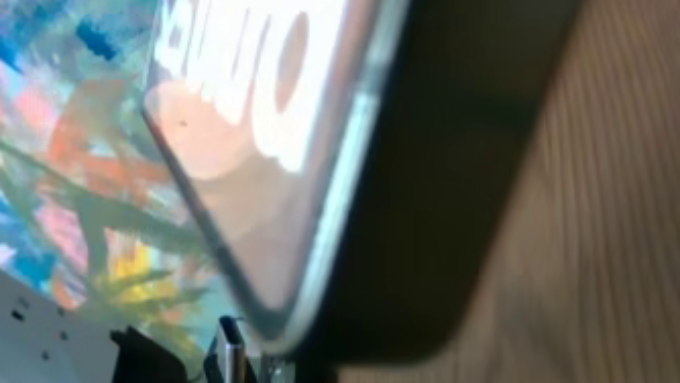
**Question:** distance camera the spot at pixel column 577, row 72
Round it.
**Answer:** Around 17 in

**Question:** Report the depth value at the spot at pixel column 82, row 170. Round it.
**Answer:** Around 41 in

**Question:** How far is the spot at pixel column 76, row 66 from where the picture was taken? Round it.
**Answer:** Around 35 in

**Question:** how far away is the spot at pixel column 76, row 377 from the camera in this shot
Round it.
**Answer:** Around 14 in

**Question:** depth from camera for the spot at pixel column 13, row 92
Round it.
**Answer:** Around 37 in

